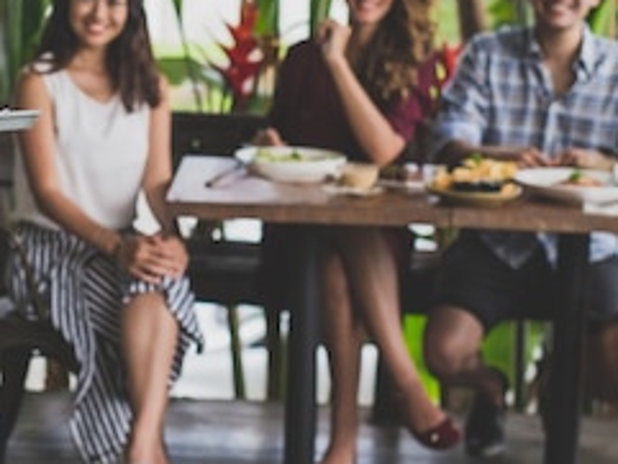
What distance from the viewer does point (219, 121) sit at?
431 centimetres

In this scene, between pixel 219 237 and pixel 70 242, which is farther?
pixel 219 237

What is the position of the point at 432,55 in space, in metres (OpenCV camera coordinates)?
(0.27, -0.39, 3.93)

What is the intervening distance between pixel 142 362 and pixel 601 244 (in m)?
1.00

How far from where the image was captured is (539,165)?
3.69 meters

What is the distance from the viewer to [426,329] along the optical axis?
376 centimetres

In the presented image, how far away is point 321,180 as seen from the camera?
345 cm

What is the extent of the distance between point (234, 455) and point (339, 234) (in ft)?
1.89

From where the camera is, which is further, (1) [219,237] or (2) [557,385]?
(1) [219,237]

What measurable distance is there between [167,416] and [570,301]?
1.14 metres

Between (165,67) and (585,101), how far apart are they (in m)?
1.25

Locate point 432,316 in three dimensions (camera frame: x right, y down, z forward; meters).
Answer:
(0.26, 0.18, 3.76)

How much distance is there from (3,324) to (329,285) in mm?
707

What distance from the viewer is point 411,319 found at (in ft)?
14.3

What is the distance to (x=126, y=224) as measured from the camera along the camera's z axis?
3.67 meters

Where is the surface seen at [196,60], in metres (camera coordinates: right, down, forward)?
(-0.31, -0.47, 4.80)

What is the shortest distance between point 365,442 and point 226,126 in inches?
32.7

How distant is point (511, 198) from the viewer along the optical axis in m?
3.28

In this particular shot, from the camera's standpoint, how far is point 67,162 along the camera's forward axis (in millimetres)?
3595

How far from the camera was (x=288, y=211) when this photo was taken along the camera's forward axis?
3211 mm

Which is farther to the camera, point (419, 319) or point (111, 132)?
point (419, 319)
